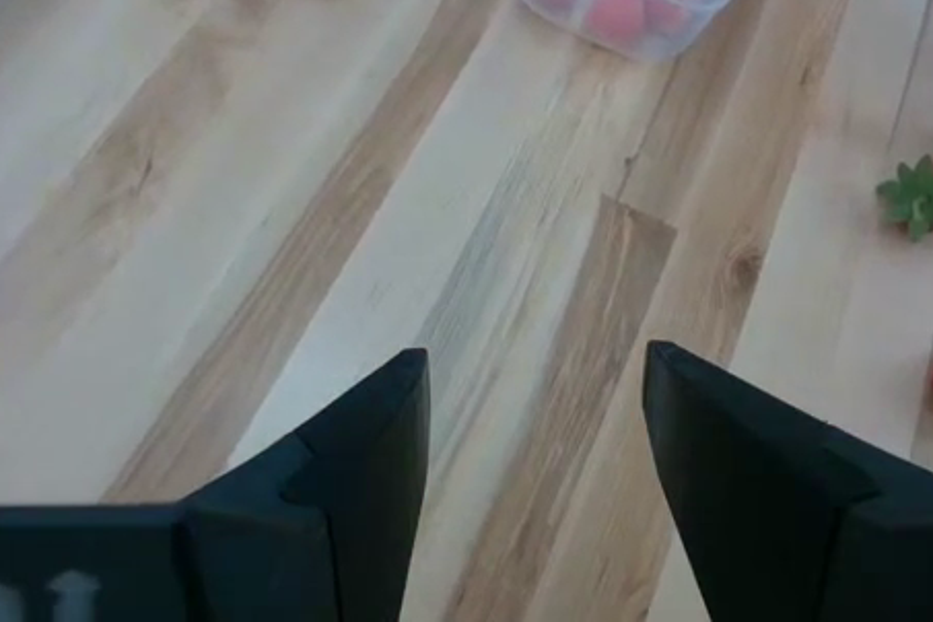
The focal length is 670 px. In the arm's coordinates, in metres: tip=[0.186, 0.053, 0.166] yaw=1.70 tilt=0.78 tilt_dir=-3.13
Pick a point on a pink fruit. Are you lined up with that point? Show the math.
Pink fruit: pixel (614, 21)
Going straight down, the gripper lands at: (447, 482)
Offset right in the image ≈ 0.075 m
Offset up in the image ≈ 0.212 m
Image right, in the arm's axes = (cos(yaw), sin(yaw)) = (cos(1.70), sin(1.70)) = (-0.129, 0.992)
Image up, in the arm's axes = (-sin(yaw), cos(yaw)) = (-0.992, -0.129)
Move = offset right × image right + offset up × image up = 0.075 × (-0.129, 0.992) + 0.212 × (-0.992, -0.129) = (-0.220, 0.047) m
New position = tip + move = (0.186, 0.053) + (-0.220, 0.047) = (-0.034, 0.100) m
Length of the move = √((-0.220)² + 0.047²) = 0.225 m
Lined up (within 0.02 m)? 0.225 ≥ 0.02, so no
